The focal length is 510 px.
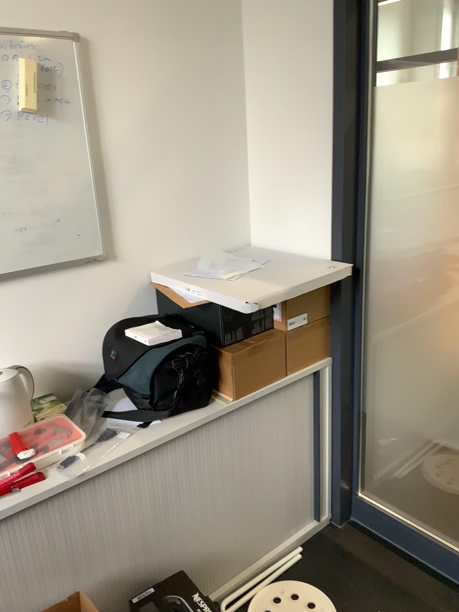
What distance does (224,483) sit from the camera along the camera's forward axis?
178 cm

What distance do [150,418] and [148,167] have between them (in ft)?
2.86

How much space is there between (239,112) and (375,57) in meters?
0.66

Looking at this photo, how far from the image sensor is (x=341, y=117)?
1702mm

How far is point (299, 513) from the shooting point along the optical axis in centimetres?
209

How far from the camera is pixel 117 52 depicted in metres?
1.65

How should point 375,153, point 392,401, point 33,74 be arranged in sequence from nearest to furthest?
point 33,74 < point 375,153 < point 392,401

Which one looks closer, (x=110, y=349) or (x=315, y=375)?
(x=110, y=349)

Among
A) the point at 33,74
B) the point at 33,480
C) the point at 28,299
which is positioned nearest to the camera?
the point at 33,480

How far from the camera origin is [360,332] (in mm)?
1977

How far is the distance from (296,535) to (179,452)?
0.80m

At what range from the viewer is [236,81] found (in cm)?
199

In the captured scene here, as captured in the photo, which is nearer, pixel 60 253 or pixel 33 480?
pixel 33 480

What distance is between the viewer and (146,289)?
1.90 metres

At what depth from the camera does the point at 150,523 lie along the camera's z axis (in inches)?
62.7

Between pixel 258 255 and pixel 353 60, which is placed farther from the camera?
pixel 258 255

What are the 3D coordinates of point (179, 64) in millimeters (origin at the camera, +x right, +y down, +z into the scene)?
(-175, -836, 1812)

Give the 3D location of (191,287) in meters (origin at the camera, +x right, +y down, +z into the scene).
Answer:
(-0.12, -0.04, 1.68)

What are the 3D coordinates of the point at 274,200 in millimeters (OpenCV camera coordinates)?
(186, -394, 2037)

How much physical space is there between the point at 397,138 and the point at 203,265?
2.69ft

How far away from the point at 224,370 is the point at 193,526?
1.80 feet

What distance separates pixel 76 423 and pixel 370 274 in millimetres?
1214

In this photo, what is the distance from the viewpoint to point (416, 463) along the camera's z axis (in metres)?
2.56
